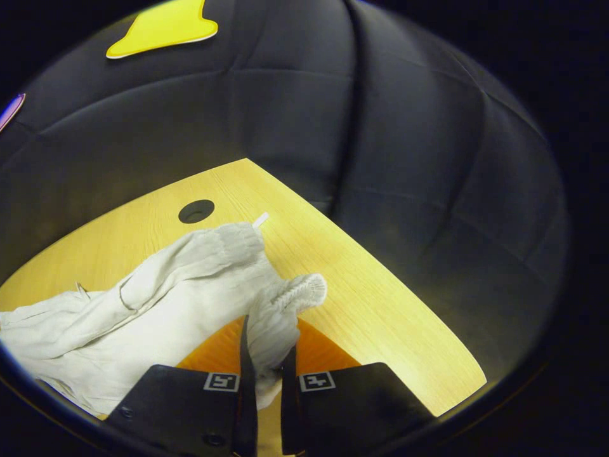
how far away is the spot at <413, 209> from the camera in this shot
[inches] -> approximately 16.2 in
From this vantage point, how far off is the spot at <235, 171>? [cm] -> approximately 32.7 cm
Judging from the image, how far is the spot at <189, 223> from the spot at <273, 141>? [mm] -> approximately 264 mm
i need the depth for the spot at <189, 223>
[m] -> approximately 0.223 m
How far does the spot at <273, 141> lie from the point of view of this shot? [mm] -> approximately 378 mm
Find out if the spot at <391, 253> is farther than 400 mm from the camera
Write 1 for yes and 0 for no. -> 1
